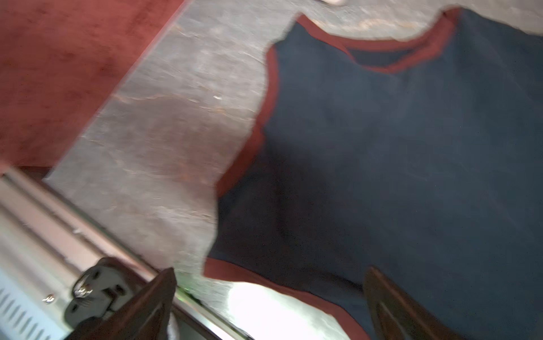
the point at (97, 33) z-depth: 30.5 centimeters.
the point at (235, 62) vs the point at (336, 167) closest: The point at (336, 167).
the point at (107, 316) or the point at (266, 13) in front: The point at (107, 316).
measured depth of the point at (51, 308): 22.1 centimeters.
